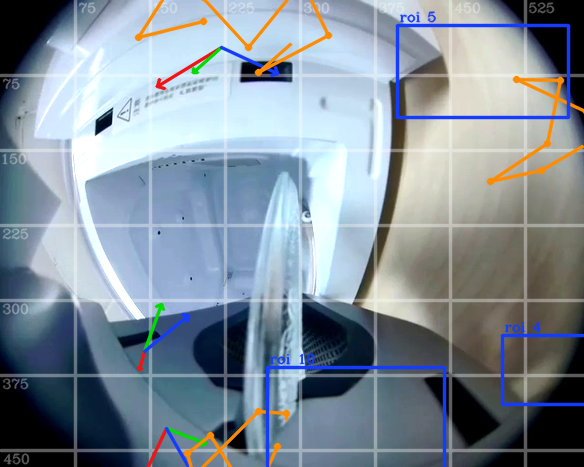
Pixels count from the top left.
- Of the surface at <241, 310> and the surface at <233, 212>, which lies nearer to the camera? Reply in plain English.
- The surface at <241, 310> is nearer.
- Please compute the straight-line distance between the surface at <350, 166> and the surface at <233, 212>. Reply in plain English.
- ~28.4 centimeters
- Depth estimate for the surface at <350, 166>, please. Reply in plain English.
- It's about 6.3 centimeters away.
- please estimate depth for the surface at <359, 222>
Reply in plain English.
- About 7.6 centimeters from the camera.
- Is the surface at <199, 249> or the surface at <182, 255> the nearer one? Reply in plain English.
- the surface at <182, 255>
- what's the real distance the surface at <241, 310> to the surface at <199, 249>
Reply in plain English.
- Around 24.8 centimeters, point to point.
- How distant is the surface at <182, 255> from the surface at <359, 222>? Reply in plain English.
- roughly 27.3 centimeters
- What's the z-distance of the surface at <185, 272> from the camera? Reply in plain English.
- 21.1 centimeters.
